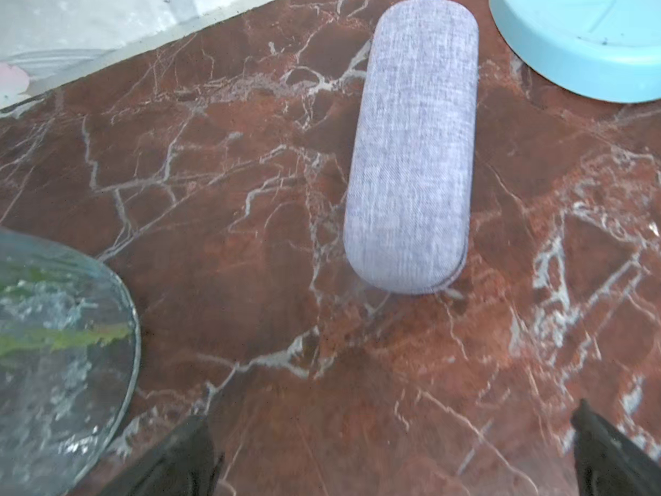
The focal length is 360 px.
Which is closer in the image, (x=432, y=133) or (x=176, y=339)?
(x=432, y=133)

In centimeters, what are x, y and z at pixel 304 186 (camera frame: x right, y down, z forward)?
(-1.4, -3.5, 22.0)

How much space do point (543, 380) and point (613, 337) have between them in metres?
0.04

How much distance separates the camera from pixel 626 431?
153mm

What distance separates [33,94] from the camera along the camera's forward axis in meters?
0.28

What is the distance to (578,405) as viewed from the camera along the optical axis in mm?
160

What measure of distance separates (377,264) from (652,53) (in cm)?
18.3

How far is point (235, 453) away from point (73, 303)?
0.10 meters

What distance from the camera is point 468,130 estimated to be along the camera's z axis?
6.74 inches

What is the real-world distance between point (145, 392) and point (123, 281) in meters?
0.06

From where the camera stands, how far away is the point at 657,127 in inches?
7.07

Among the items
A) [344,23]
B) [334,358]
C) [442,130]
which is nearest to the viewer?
[442,130]

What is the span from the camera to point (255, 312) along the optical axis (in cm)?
20.8

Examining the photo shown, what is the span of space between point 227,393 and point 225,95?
0.17m

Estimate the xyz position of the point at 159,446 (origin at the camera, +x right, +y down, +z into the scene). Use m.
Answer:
(-0.037, 0.041, 0.090)

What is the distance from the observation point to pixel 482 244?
188 millimetres

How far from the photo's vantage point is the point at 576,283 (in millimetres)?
172

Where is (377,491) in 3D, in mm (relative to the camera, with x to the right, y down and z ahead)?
(23, 106, 173)

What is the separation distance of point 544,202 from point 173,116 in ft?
0.78

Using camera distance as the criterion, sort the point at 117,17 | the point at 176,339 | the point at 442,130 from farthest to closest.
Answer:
the point at 117,17 → the point at 176,339 → the point at 442,130

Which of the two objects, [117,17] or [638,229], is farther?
[117,17]

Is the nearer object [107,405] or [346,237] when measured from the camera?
[346,237]

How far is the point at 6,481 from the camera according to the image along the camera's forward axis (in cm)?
19.5
